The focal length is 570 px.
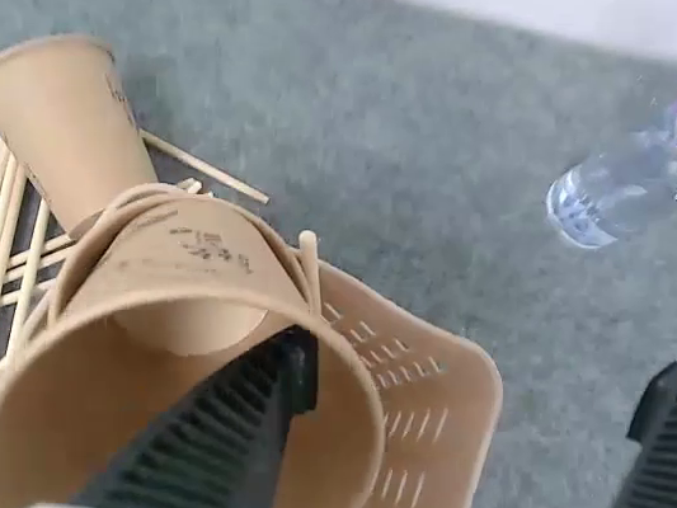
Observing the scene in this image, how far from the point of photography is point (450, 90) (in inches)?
17.91

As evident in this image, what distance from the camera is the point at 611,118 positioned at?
49.3 centimetres

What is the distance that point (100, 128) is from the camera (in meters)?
0.31

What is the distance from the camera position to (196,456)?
0.09m

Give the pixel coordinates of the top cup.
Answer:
(98, 427)

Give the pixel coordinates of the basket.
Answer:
(414, 377)

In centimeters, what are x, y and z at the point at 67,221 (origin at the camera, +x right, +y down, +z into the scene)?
(-14.2, -1.7, 30.8)

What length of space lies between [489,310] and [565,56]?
0.26 meters

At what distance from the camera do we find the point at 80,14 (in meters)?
0.39

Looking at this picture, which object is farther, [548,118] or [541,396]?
[548,118]

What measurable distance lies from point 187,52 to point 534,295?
0.30m

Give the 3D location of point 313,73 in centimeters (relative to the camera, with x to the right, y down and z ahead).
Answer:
(-1.9, -13.4, 42.5)

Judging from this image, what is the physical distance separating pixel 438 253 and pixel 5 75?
0.910 ft

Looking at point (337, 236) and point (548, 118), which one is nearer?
point (337, 236)

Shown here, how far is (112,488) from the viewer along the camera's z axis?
8.2 cm

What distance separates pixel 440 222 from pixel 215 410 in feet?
1.08

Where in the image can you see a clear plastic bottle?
(643,178)

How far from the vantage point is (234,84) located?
15.87 inches

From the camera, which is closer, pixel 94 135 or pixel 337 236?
pixel 94 135

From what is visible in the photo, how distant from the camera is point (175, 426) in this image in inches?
3.71
